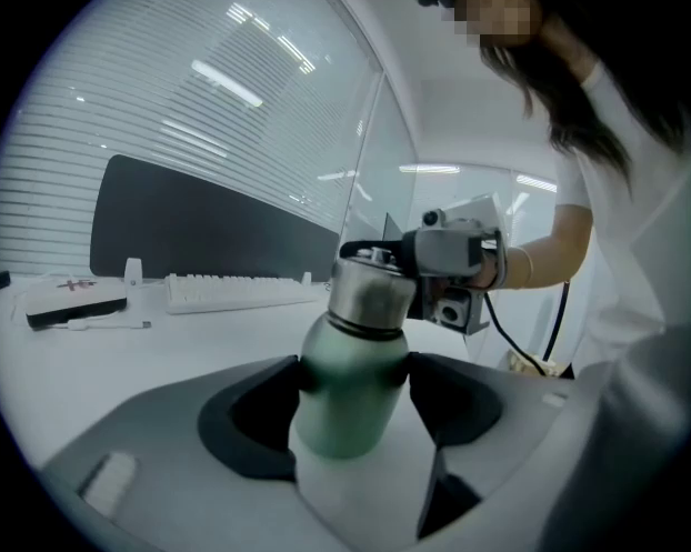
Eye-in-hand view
the steel lid depth (from camera) (inches): 2.6
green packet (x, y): not in view
the spot at pixel <489, 223> depth value (inches): 4.9
the spot at pixel <263, 219> depth (inches): 17.8
